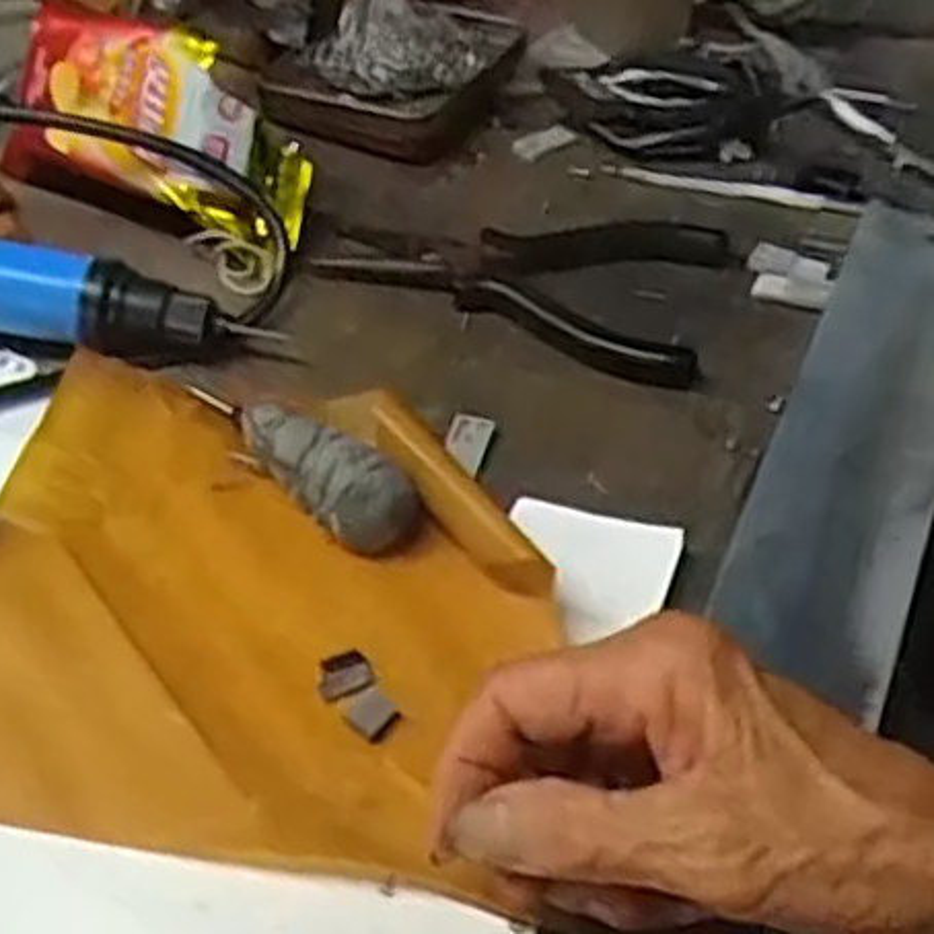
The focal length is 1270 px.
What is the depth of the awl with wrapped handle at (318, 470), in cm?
41.3
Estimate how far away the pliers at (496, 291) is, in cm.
49.8
